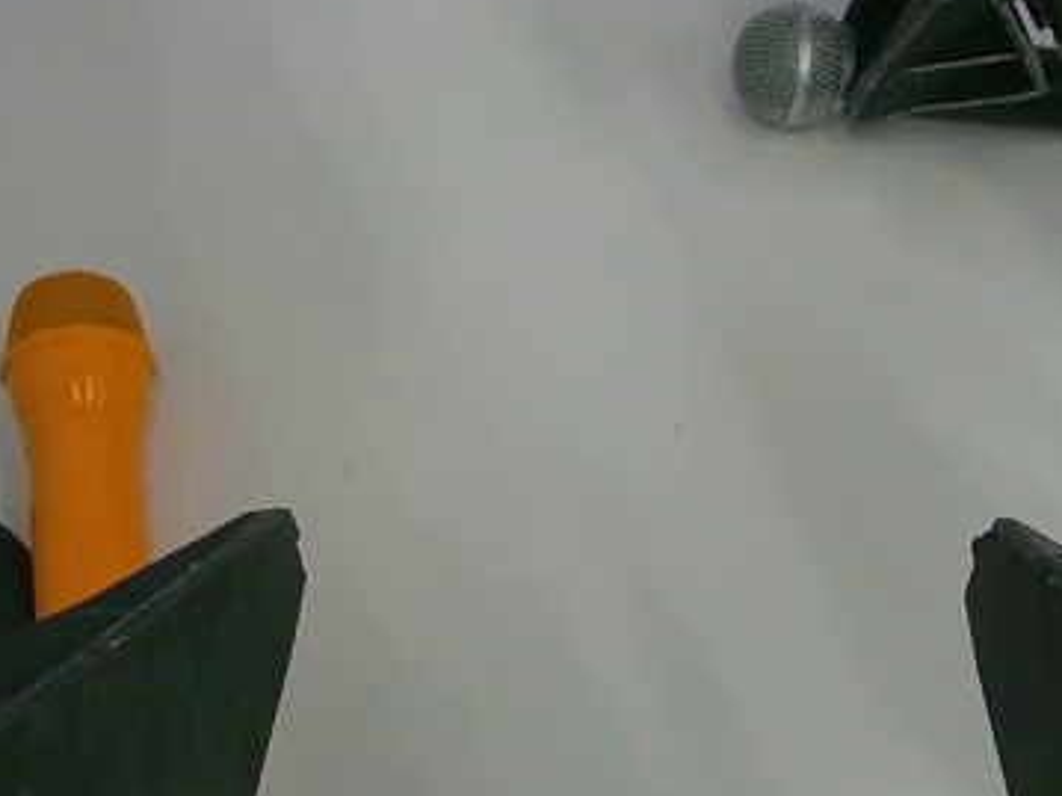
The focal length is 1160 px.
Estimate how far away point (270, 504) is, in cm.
40.3
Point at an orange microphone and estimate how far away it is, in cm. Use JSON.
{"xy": [81, 362], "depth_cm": 37.9}
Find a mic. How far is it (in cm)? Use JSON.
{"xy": [791, 66], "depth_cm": 48.8}
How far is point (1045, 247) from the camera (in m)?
0.486
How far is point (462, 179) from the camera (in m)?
0.481
